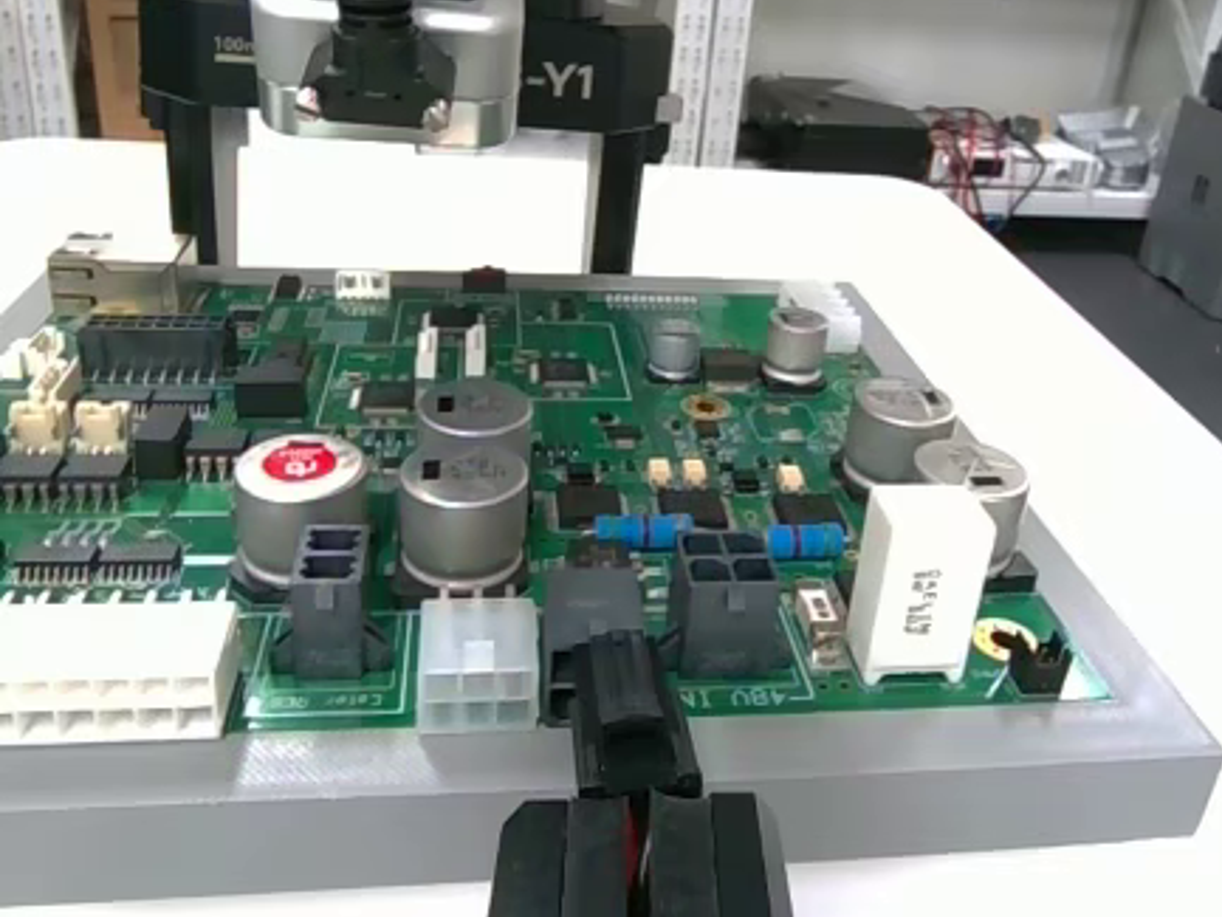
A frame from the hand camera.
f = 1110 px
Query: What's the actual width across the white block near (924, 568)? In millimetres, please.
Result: Close to 16 mm.
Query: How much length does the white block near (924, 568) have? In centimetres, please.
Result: 2.6 cm.
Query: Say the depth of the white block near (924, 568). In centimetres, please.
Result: It's about 14.1 cm away.
